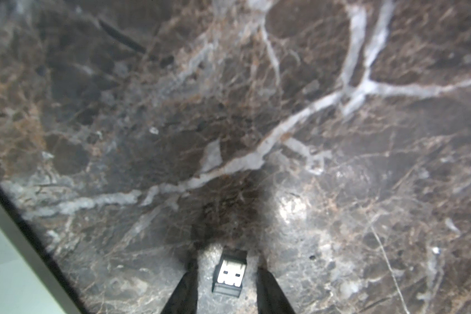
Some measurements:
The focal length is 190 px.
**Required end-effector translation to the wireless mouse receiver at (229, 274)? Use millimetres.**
right: 2, then up: 7, then back: 3

